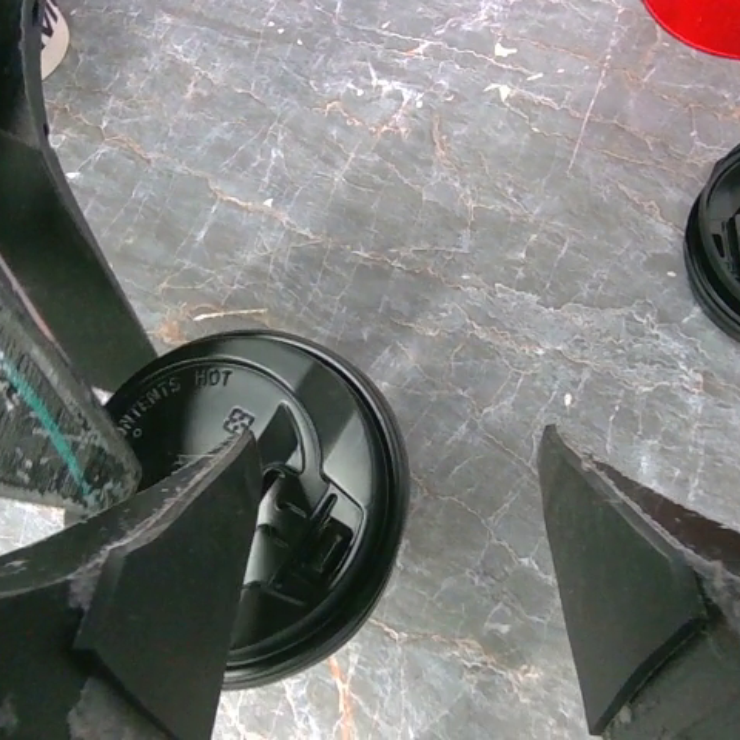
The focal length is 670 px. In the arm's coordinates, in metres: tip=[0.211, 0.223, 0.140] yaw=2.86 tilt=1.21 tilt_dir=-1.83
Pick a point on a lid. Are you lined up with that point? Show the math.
Lid: pixel (285, 511)
Spot straight below the gripper: (406, 464)
Error right in the picture: about -0.030 m
Error up in the picture: about -0.013 m
Picture right, in the arm's axes = (cos(yaw), sin(yaw)) = (cos(2.86), sin(2.86)) = (-0.961, 0.278)
Picture up, in the arm's axes = (-sin(yaw), cos(yaw)) = (-0.278, -0.961)
Move = error right * picture right + error up * picture up = -0.030 * (-0.961, 0.278) + (-0.013) * (-0.278, -0.961) = (0.032, 0.004) m
New position = tip + move = (0.211, 0.223) + (0.032, 0.004) = (0.243, 0.227) m
Distance to move = sqrt(0.032^2 + 0.004^2) = 0.032 m
Lined up (within 0.02 m)? 0.032 >= 0.02, so no
